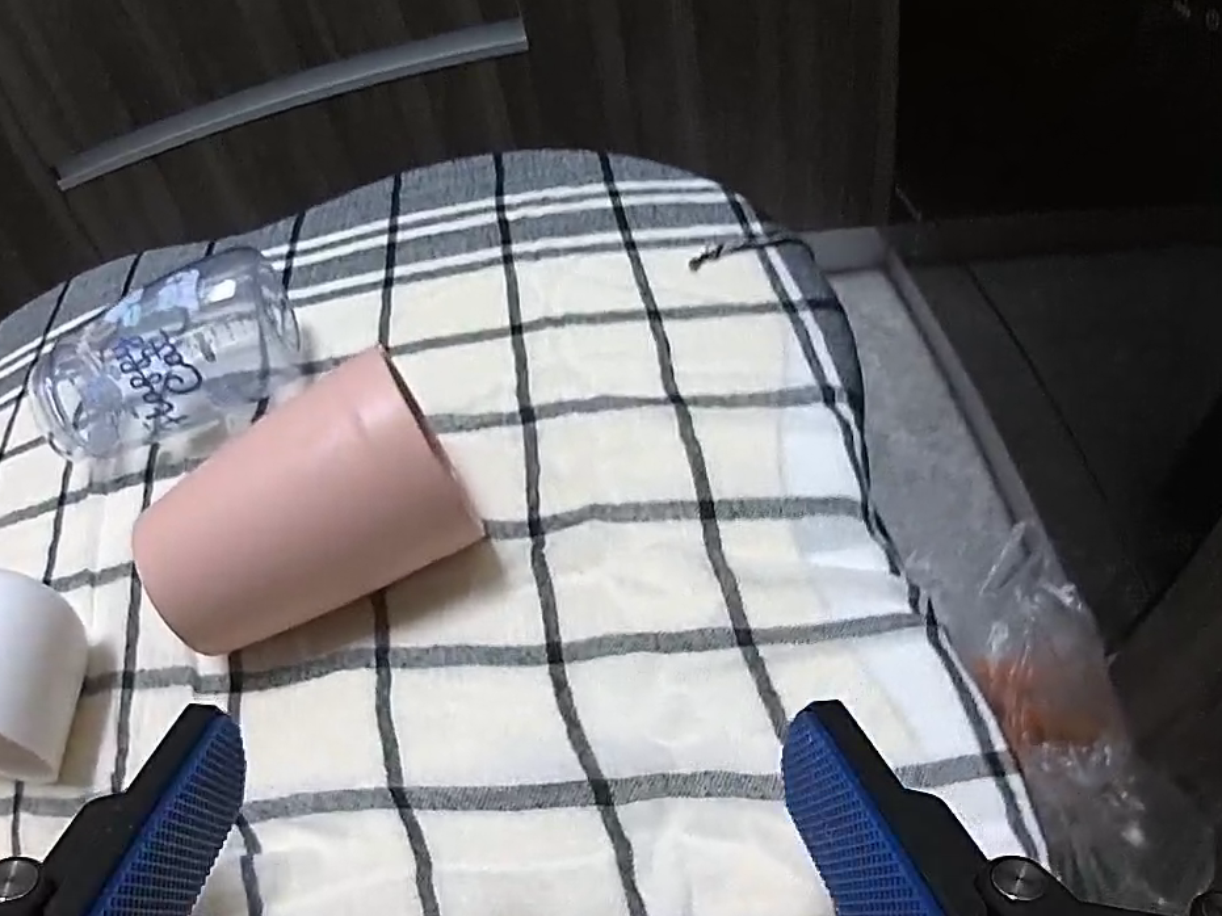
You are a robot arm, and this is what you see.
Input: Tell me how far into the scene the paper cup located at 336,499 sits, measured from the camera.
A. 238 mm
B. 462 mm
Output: A
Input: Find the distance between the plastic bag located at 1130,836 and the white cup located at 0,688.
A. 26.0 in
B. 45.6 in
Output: A
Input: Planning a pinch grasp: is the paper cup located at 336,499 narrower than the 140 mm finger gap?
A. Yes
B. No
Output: A
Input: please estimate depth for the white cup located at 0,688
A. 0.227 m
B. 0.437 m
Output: A
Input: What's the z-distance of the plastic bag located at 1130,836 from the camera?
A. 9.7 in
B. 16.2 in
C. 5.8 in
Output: B
